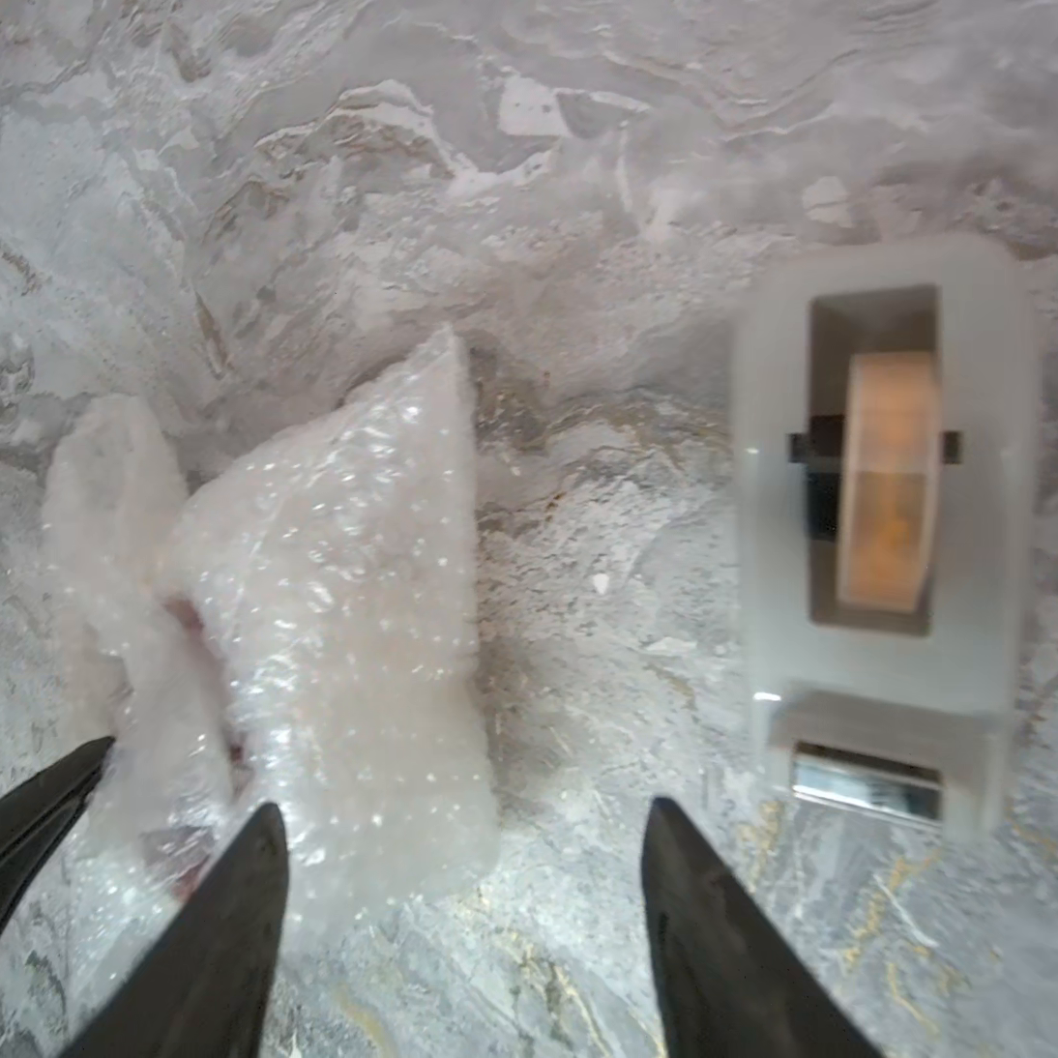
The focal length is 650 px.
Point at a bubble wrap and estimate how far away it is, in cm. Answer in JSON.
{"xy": [318, 556], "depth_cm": 16.9}
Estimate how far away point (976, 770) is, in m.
0.13
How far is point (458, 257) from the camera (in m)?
0.26
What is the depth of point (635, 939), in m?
0.19
